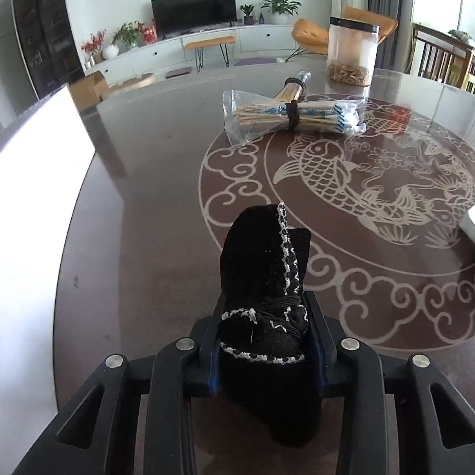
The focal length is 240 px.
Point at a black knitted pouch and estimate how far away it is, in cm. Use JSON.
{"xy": [266, 274], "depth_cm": 9.9}
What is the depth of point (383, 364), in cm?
6.8
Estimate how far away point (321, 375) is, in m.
0.066
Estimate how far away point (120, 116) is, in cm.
29.7
